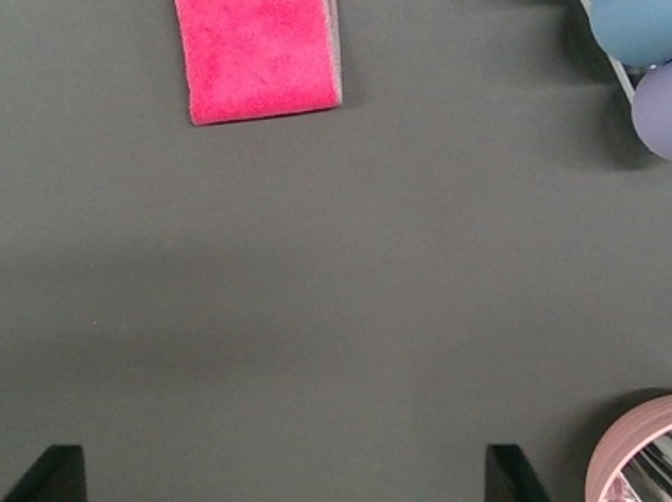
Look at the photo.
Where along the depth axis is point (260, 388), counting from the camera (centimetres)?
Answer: About 62.8 cm
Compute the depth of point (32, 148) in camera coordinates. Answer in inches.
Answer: About 22.1 in
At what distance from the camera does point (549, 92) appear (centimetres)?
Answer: About 56.1 cm
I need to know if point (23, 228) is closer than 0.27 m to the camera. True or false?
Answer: False
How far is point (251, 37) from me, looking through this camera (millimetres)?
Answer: About 525 mm
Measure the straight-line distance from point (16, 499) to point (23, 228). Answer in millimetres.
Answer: About 506 mm
